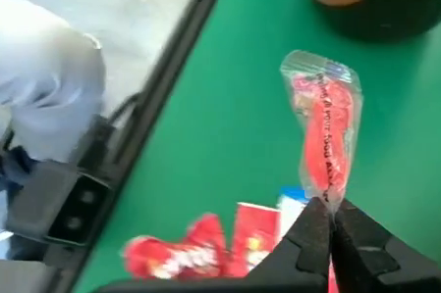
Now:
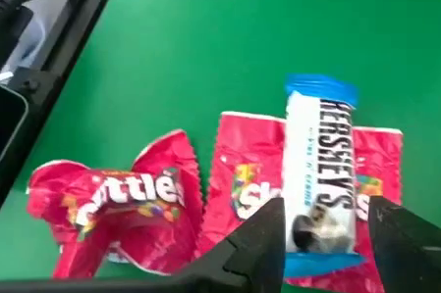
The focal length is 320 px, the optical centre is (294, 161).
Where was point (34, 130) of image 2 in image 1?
[109, 210]
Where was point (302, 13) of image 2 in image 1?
[296, 137]
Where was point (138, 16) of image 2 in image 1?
[183, 128]
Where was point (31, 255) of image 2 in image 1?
out of view
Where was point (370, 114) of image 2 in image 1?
hidden
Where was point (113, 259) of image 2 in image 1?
out of view
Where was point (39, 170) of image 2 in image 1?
[132, 249]
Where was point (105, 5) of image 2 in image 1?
[158, 116]
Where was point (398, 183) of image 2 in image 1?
hidden
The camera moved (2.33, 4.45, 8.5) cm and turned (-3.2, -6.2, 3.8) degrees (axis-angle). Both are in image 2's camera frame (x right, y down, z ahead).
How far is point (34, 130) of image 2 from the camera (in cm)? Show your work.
Match in image 1: (109, 210)
Lens distortion: small
Without the rotation = (109, 210) rotated by (3.2, 6.2, -3.8) degrees = (157, 200)
Shift in x = 157 - 34 = 123 px
Pixels from centre = 157 - 294 = -137 px
Depth = (focal length · move right - pixels from centre · move ahead) / shift = (320 · 2.33 - (-137) · 8.5) / 123 = (745.6 - (-1164.5)) / 123 = 1910.1 / 123 = 15.5 cm
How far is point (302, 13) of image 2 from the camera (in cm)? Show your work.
Match in image 1: (296, 137)
Lens distortion: small
Without the rotation = (296, 137) rotated by (3.2, 6.2, -3.8) degrees = (329, 117)
Shift in y = 117 - 13 = 104 px
Pixels from centre = 117 - 161 = -44 px
Depth = (focal length · move down - pixels from centre · move ahead) / shift = (320 · 4.45 - (-44) · 8.5) / 104 = (1424 - (-374)) / 104 = 1798 / 104 = 17.3 cm
